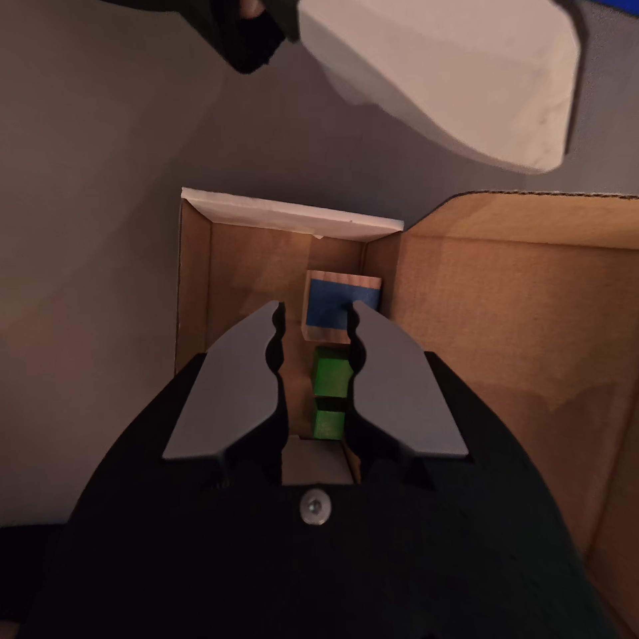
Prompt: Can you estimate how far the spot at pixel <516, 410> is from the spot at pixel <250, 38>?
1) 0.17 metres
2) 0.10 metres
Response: 1)

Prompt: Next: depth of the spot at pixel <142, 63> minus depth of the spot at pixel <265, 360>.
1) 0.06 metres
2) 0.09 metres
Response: 1)

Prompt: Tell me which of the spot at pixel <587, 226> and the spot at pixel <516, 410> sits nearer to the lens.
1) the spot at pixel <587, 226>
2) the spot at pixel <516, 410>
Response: 1)

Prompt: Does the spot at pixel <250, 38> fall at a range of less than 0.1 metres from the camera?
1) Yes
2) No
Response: 1)

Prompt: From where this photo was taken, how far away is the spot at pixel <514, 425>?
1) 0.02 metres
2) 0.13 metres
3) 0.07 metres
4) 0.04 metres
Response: 2)

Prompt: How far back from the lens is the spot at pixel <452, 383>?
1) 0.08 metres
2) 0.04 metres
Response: 1)

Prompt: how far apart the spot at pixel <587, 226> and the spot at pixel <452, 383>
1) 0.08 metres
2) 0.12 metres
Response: 1)

